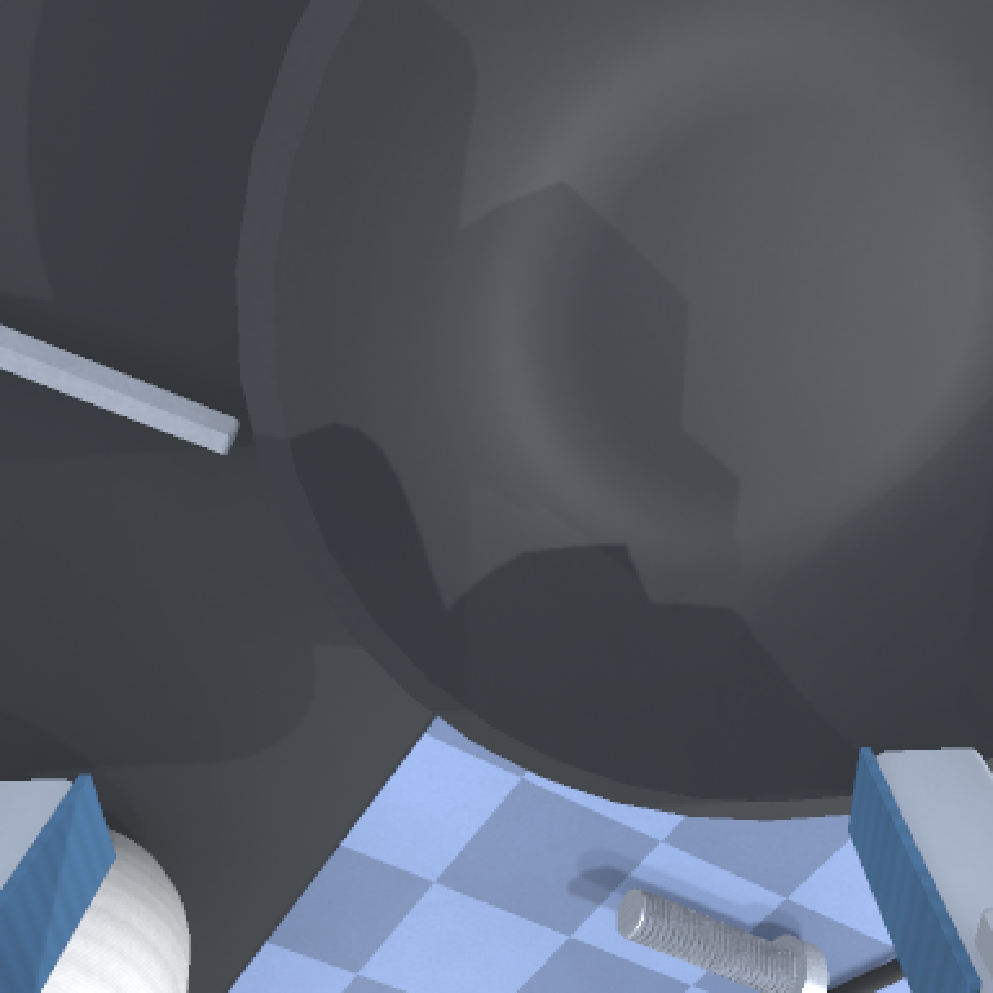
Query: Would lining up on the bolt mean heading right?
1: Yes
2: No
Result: 1
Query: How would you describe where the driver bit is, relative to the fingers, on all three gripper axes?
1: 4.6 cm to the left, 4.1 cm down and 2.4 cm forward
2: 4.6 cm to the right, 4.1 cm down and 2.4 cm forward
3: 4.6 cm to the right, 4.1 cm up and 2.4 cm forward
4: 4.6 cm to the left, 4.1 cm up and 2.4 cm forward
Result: 4
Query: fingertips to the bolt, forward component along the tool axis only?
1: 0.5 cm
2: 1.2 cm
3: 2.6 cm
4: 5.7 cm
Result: 3
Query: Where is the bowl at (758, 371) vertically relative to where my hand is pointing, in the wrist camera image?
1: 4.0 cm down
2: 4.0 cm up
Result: 2
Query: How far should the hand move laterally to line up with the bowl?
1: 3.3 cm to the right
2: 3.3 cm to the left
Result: 1
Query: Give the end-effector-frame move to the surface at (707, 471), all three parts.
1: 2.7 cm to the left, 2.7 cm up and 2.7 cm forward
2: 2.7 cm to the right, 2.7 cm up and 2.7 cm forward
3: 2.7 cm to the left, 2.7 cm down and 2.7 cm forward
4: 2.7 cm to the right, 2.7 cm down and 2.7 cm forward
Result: 2
